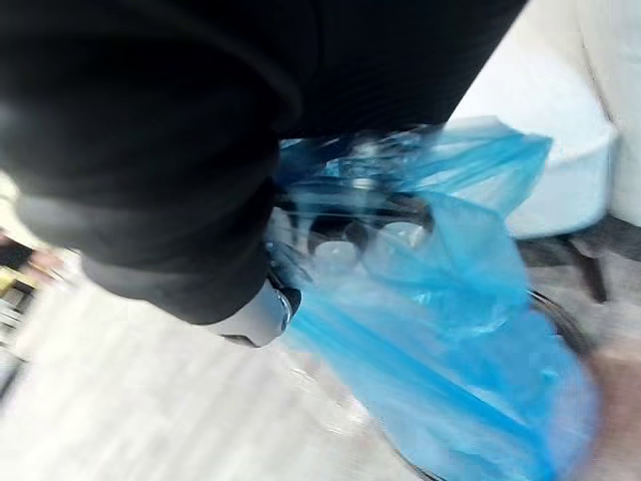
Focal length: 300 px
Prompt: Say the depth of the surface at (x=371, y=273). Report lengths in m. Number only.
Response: 0.139

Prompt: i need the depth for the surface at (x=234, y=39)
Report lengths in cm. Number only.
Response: 4.3

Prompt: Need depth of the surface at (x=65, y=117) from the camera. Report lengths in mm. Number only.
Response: 39

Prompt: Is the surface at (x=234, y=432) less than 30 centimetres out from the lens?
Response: No.

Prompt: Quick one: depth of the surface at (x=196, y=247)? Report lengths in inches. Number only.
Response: 2.5

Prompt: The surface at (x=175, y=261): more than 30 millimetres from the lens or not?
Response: Yes.

